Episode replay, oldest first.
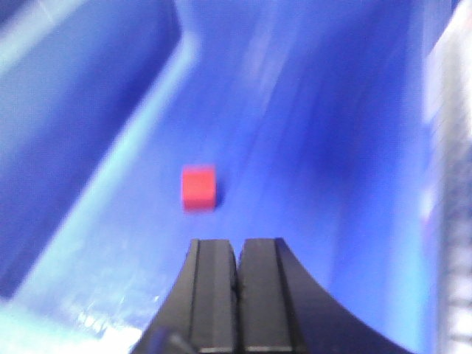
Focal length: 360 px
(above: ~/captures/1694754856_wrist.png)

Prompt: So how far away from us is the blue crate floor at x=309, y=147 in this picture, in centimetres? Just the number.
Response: 47.5

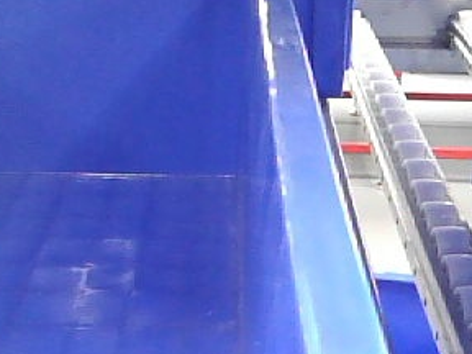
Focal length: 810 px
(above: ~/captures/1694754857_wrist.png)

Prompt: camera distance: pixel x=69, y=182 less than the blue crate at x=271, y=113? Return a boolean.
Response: false

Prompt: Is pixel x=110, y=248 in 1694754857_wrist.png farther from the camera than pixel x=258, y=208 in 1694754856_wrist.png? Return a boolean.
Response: true

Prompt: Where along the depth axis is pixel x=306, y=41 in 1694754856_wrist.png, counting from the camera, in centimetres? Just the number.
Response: 50.9

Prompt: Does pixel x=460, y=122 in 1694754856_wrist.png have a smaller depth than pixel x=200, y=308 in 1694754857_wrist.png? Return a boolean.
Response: false

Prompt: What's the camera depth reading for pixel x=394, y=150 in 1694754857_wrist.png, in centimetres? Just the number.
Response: 69.3

